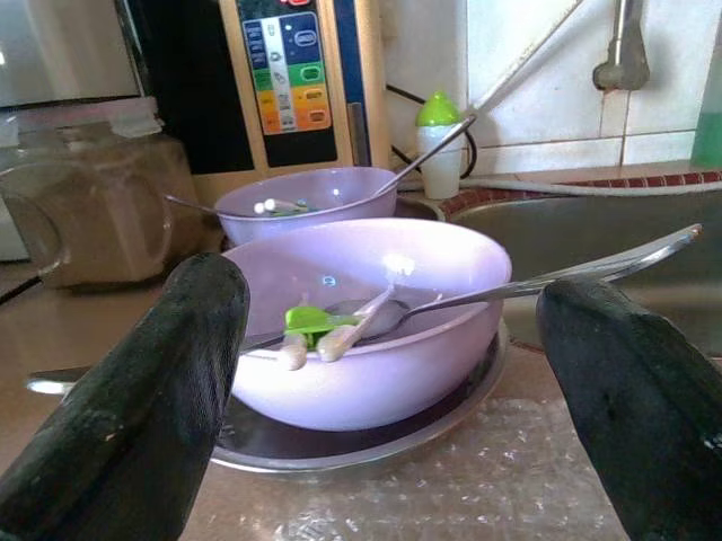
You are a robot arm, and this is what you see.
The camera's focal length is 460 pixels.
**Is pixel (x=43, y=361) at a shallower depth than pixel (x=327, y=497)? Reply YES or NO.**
NO

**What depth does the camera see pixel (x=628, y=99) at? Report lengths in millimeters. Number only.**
553

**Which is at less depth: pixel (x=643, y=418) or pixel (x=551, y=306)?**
pixel (x=643, y=418)

